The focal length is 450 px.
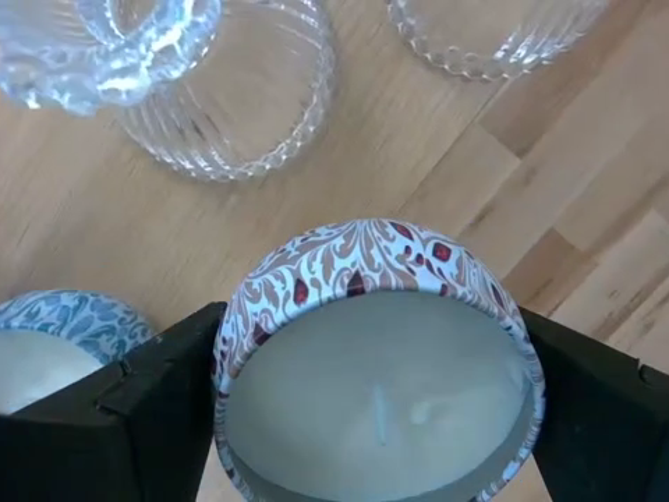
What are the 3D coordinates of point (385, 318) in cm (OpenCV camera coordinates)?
(0.9, 1.2, 8.2)

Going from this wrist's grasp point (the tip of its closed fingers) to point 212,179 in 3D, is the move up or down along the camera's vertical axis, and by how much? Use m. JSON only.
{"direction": "up", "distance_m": 0.042}

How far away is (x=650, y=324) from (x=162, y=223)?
32.1cm

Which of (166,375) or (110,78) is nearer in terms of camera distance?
(166,375)

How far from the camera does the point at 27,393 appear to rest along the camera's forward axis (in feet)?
0.384

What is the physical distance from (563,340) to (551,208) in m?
0.230

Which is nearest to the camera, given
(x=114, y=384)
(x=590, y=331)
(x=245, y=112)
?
(x=114, y=384)

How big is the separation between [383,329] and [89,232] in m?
0.106

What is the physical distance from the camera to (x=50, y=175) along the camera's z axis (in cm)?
13.6

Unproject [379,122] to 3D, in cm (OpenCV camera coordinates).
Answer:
(1.3, -3.9, 13.6)

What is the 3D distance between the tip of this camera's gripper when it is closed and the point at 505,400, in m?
0.036

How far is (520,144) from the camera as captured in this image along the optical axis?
0.281 m

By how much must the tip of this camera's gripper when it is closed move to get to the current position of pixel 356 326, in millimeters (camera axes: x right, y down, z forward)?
(-3, -6, -27)

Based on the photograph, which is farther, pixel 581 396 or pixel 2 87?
pixel 2 87

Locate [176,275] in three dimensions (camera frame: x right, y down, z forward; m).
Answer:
(-0.051, 0.008, 0.144)

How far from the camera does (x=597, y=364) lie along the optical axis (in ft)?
0.247

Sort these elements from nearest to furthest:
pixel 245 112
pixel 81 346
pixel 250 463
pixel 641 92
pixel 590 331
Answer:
pixel 250 463
pixel 81 346
pixel 245 112
pixel 641 92
pixel 590 331

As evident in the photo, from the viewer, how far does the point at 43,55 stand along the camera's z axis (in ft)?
0.420

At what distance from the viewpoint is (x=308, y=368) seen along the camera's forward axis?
8.6cm

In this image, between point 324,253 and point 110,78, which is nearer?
point 324,253

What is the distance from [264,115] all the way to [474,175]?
0.609 feet

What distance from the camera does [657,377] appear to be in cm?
7.1

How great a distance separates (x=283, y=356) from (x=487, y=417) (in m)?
0.042

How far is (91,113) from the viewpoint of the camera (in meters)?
0.132

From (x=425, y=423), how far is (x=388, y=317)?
2.5 cm

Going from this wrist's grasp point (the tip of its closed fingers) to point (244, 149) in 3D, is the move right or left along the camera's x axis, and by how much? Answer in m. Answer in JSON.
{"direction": "left", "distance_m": 0.034}

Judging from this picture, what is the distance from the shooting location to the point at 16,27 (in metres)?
0.126
